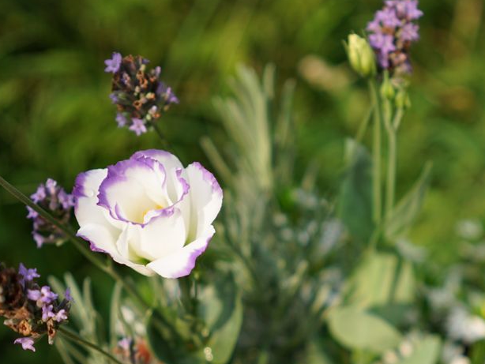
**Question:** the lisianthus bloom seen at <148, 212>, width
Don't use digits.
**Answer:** five centimetres

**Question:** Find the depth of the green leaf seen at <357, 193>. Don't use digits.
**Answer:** fifty-three centimetres

